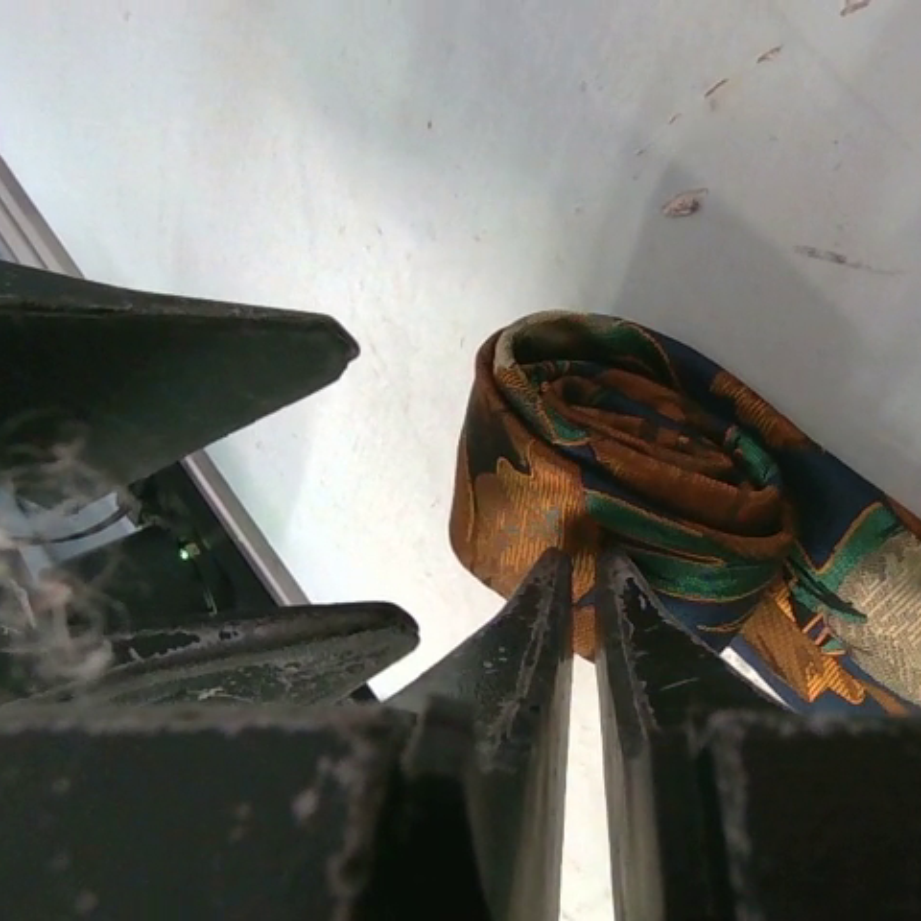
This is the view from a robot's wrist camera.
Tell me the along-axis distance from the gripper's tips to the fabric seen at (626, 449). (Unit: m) 0.010 m
